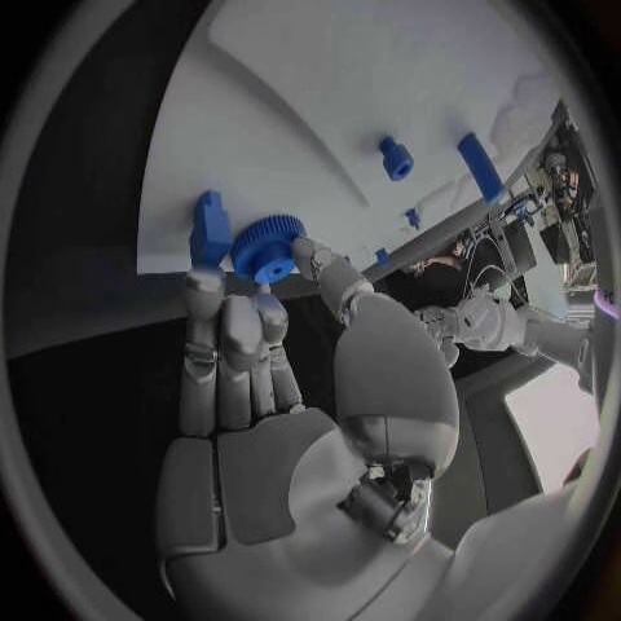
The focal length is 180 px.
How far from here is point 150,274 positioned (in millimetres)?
101

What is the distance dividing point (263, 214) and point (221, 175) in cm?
3.8

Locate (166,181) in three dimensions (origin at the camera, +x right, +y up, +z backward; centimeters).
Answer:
(-5.8, 4.3, -5.1)

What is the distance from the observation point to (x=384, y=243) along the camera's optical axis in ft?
0.86

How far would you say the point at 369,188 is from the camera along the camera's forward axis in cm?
10.2

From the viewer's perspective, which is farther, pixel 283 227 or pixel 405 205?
pixel 405 205

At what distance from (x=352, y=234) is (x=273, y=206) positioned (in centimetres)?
11.4

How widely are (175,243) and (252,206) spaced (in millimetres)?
50

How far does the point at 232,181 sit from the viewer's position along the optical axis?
6.9 centimetres

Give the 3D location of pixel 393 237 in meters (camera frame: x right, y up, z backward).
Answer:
(0.140, 0.093, -0.248)

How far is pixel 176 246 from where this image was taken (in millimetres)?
85

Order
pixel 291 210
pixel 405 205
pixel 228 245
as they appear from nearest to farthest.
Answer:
1. pixel 228 245
2. pixel 291 210
3. pixel 405 205

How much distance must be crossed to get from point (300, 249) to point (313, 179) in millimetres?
35

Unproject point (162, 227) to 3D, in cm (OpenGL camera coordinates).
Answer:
(-7.4, 3.4, -6.8)

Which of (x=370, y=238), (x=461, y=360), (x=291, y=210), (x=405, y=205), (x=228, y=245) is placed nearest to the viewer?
(x=228, y=245)

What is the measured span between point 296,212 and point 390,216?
4.80 inches

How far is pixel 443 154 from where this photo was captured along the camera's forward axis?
8.8cm

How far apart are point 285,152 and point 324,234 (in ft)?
0.32

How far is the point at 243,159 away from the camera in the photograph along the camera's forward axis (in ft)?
0.20

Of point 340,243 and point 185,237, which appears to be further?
point 340,243

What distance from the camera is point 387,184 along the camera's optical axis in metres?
0.11

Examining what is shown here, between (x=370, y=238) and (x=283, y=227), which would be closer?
(x=283, y=227)

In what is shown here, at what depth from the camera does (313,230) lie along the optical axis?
144mm
